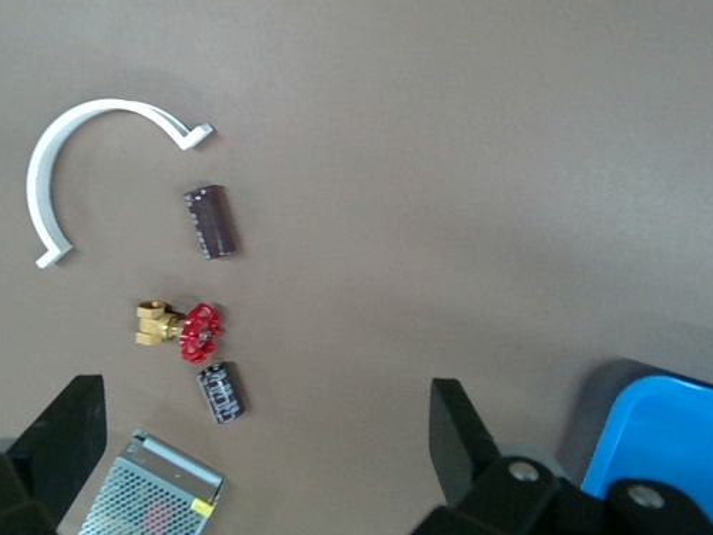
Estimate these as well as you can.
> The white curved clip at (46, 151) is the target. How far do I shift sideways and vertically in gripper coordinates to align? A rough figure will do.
left by 22 centimeters, up by 8 centimeters
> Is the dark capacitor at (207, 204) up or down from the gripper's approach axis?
up
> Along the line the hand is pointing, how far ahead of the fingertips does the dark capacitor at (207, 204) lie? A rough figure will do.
32 centimeters
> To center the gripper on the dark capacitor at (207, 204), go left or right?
left
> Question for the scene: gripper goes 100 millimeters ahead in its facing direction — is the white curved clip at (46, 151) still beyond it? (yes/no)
yes
